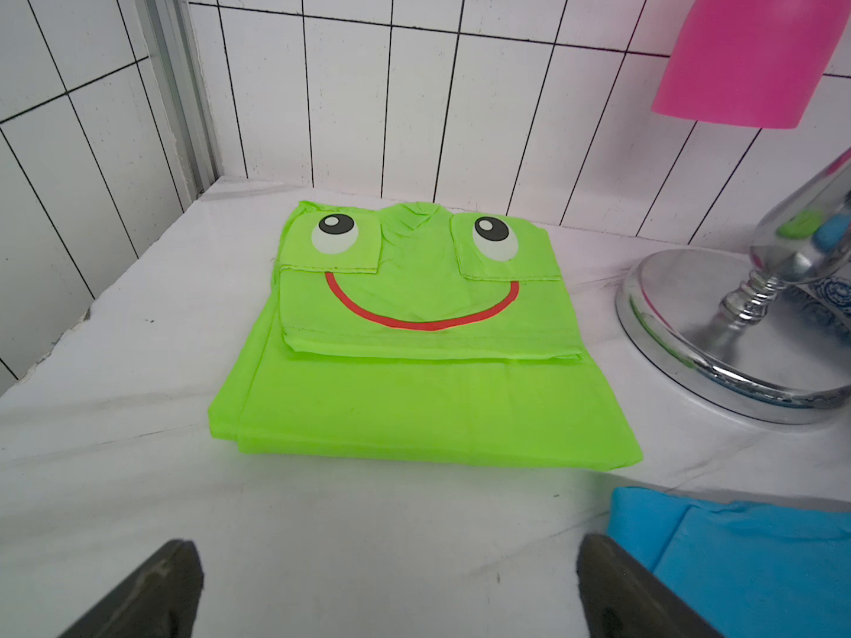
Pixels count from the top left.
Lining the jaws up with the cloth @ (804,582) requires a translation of 191 millimetres to the right and 85 millimetres down.
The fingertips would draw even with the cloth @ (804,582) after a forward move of 45 millimetres.
